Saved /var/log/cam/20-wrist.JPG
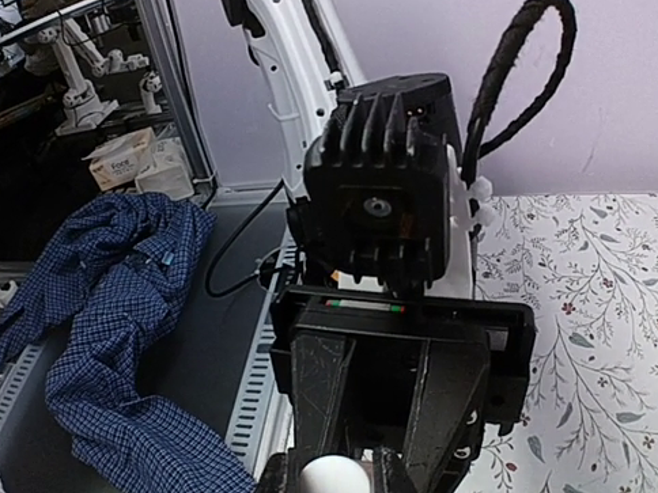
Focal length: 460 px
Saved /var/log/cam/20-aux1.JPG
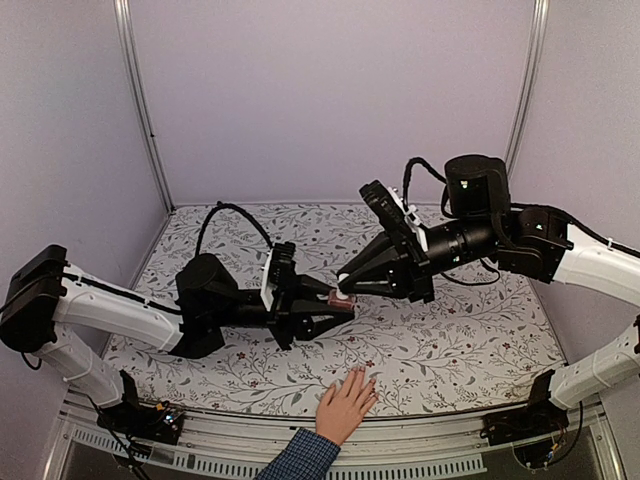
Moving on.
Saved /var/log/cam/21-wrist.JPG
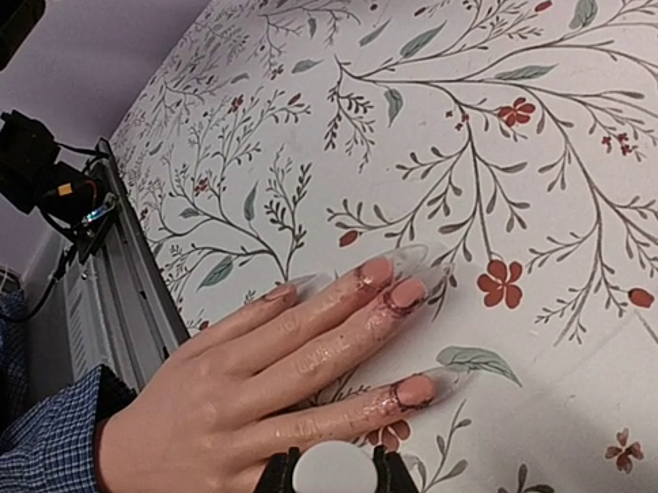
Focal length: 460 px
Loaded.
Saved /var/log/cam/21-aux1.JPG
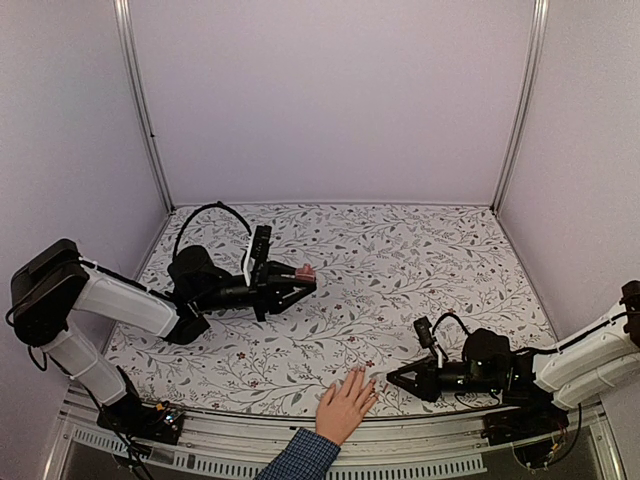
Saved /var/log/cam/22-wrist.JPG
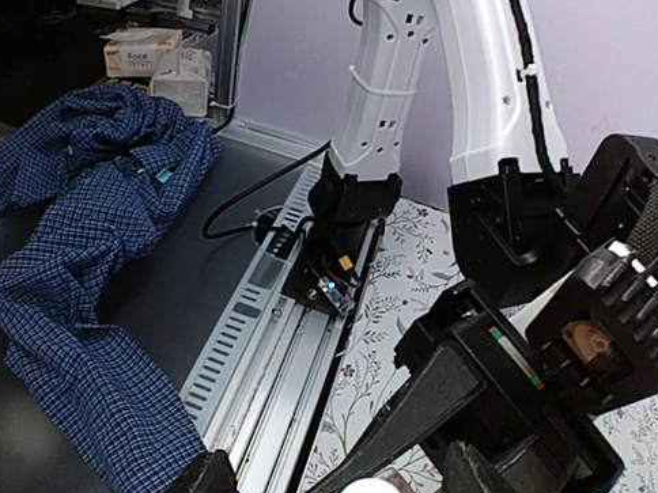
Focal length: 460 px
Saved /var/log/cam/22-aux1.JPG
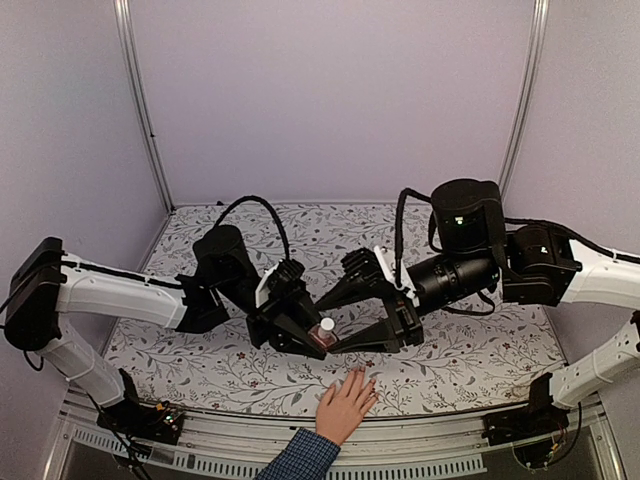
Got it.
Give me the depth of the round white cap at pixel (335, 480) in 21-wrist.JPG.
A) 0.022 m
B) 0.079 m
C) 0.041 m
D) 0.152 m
B
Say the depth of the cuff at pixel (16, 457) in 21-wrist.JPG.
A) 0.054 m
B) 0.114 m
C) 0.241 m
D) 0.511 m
C
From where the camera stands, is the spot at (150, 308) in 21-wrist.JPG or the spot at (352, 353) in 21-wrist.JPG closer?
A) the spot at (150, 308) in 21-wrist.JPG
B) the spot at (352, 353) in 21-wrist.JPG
B
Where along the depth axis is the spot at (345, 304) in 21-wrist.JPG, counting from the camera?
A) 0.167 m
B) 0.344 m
A
